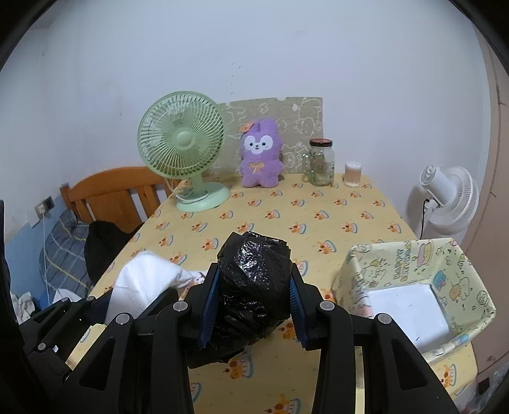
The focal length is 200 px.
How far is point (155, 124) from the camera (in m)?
0.36
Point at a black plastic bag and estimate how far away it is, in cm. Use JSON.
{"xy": [255, 263], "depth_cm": 9.7}
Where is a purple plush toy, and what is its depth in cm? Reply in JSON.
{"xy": [260, 144], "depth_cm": 57.1}
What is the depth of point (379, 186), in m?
0.67
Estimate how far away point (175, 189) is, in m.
0.72
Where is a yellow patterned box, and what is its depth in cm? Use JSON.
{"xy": [398, 269], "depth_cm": 21.0}
